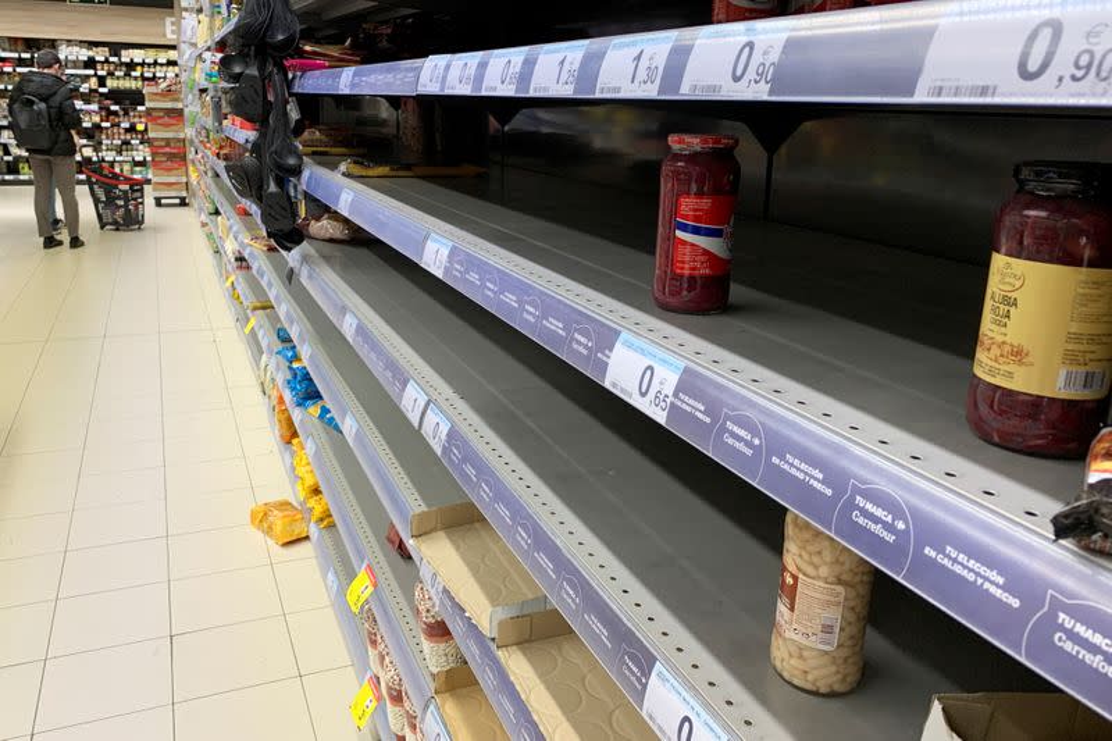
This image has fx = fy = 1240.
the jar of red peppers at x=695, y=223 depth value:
1.302 metres
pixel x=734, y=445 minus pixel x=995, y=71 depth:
0.236 metres
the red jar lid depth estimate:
1.279 metres
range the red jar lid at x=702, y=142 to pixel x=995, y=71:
0.442 metres
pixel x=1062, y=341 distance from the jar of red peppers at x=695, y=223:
0.446 metres
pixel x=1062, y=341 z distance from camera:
0.950 metres
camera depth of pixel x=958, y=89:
0.890 metres
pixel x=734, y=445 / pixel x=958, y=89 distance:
0.365 metres
